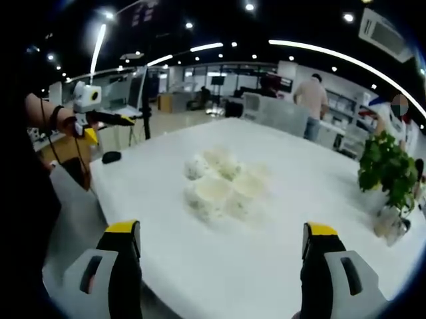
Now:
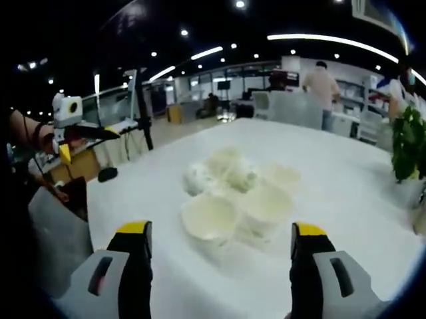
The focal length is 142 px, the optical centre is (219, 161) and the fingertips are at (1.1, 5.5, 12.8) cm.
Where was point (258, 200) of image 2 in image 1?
[243, 183]
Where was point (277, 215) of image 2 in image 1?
[254, 194]
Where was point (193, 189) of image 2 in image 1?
[193, 174]
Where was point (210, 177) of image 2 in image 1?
[207, 167]
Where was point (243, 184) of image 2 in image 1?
[231, 174]
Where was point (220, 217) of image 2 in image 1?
[219, 191]
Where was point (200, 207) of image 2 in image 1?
[203, 184]
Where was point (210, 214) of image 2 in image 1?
[212, 189]
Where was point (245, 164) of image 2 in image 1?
[234, 159]
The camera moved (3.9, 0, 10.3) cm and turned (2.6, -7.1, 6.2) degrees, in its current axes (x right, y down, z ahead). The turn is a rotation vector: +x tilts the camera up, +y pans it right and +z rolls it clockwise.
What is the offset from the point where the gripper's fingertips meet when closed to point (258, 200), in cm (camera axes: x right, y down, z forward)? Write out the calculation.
Same point in image 1: (243, 183)
Lens distortion: too large to triangulate
Depth by eye ≈ 18.6 cm
Right of the camera ≈ 5.4 cm
Down from the camera ≈ 5.3 cm
Offset = (right, down, depth) - fingertips = (5.4, 5.3, 18.6) - (1.1, 5.5, 12.8) = (4.3, -0.2, 5.8) cm
Between the fingers? no
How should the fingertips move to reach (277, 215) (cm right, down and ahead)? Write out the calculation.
Same point in image 1: (254, 194)
Lens distortion: too large to triangulate
Depth by eye ≈ 16.2 cm
Right of the camera ≈ 7.4 cm
Down from the camera ≈ 6.9 cm
Offset = (right, down, depth) - fingertips = (7.4, 6.9, 16.2) - (1.1, 5.5, 12.8) = (6.3, 1.4, 3.4) cm
Between the fingers? no
